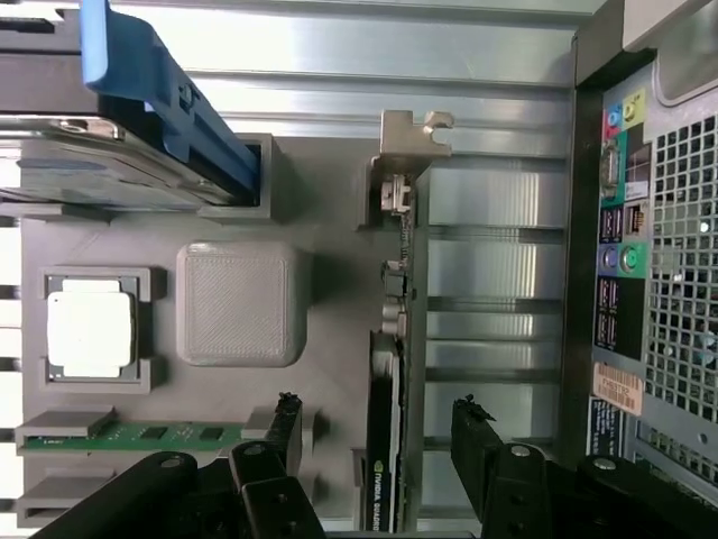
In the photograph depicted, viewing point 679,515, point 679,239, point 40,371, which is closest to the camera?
point 679,515

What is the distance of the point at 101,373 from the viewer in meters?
0.222

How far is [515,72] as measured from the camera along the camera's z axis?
243mm

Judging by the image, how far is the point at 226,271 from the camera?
9.8 cm

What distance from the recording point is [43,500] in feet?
0.709

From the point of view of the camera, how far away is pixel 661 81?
188mm

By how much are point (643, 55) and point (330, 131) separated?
5.94 inches

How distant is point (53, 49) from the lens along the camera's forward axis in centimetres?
8.7

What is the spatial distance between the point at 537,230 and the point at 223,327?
0.661 ft

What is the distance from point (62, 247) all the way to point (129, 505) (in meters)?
0.201

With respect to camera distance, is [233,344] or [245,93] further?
[245,93]

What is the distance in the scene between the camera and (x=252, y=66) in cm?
24.1

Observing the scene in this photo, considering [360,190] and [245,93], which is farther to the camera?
[245,93]

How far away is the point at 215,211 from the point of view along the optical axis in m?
0.197

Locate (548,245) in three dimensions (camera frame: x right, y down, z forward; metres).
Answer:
(0.107, -0.016, 0.247)

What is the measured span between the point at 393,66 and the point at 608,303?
6.65 inches

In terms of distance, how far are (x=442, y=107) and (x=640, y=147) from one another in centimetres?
9.9

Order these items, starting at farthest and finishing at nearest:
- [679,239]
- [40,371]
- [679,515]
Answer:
[40,371]
[679,239]
[679,515]

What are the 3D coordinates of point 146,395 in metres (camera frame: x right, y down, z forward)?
(-0.114, 0.065, 0.237)

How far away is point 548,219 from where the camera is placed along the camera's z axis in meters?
0.247

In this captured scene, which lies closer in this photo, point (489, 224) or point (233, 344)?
point (233, 344)

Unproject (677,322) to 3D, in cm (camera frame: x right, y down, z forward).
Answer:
(12.8, 1.9, 17.6)

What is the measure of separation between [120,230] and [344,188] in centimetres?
12.2
